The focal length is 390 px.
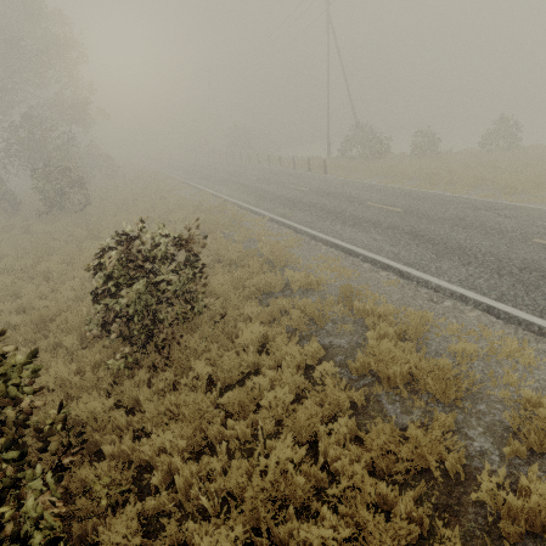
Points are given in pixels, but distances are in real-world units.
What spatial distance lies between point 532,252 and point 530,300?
2.71m

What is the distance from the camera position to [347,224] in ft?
46.3

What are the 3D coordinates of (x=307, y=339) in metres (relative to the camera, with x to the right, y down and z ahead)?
(0.69, 1.34, 7.58)

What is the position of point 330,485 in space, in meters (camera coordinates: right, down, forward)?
(0.71, 2.63, 4.55)

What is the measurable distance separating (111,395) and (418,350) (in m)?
5.28

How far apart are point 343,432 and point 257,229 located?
11.4m

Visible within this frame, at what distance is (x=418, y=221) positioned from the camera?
1314 cm

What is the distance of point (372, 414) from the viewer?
548cm

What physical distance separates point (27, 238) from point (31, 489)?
18179 mm

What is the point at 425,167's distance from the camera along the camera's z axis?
82.0 ft

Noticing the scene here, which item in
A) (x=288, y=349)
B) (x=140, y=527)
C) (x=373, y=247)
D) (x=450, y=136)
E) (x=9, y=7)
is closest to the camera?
(x=140, y=527)

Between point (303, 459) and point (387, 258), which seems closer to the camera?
point (303, 459)

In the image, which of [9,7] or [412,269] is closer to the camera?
[412,269]

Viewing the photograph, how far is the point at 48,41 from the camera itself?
1061 inches

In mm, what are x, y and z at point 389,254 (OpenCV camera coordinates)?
(3281, -483, 10819)

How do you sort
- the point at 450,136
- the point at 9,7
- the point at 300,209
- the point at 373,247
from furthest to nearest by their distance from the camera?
1. the point at 450,136
2. the point at 9,7
3. the point at 300,209
4. the point at 373,247

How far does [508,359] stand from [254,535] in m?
4.76

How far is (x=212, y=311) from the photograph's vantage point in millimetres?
9060

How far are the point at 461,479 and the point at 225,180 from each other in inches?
1051

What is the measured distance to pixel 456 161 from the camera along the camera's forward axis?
24.7m

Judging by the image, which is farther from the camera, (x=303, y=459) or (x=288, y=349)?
(x=288, y=349)

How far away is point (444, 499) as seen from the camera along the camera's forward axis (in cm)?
412
